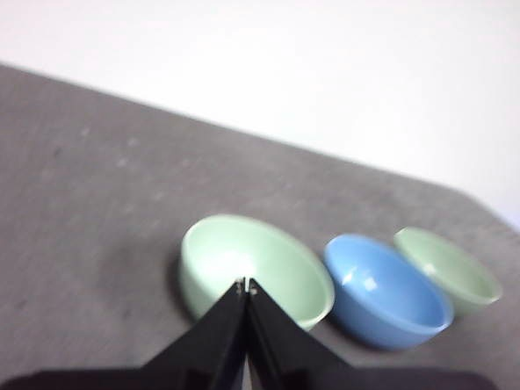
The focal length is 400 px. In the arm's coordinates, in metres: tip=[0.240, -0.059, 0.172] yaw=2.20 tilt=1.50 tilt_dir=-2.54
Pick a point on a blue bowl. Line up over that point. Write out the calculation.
Blue bowl: pixel (390, 306)
Going straight down, the gripper lands: below the picture
Offset right in the picture ≈ 0.222 m
Offset up in the picture ≈ 0.249 m
Picture right, in the arm's axes = (cos(yaw), sin(yaw)) = (cos(2.20), sin(2.20)) = (-0.589, 0.808)
Picture up, in the arm's axes = (-sin(yaw), cos(yaw)) = (-0.808, -0.589)
Move = offset right * picture right + offset up * picture up = 0.222 * (-0.589, 0.808) + 0.249 * (-0.808, -0.589) = (-0.332, 0.033) m
Target = tip + move = (0.240, -0.059) + (-0.332, 0.033) = (-0.092, -0.026) m
Length of the move = sqrt((-0.332)^2 + 0.033^2) = 0.334 m
Lined up already (within 0.02 m)? 0.334 >= 0.02, so no
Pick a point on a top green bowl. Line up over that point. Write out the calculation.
Top green bowl: pixel (226, 248)
Going straight down, the gripper lands: below the picture
Offset right in the picture ≈ 0.024 m
Offset up in the picture ≈ 0.230 m
Picture right, in the arm's axes = (cos(yaw), sin(yaw)) = (cos(2.20), sin(2.20)) = (-0.589, 0.808)
Picture up, in the arm's axes = (-sin(yaw), cos(yaw)) = (-0.808, -0.589)
Move = offset right * picture right + offset up * picture up = 0.024 * (-0.589, 0.808) + 0.230 * (-0.808, -0.589) = (-0.200, -0.116) m
Target = tip + move = (0.240, -0.059) + (-0.200, -0.116) = (0.040, -0.175) m
Length of the move = sqrt((-0.200)^2 + (-0.116)^2) = 0.231 m
Lined up already (within 0.02 m)? 0.231 >= 0.02, so no
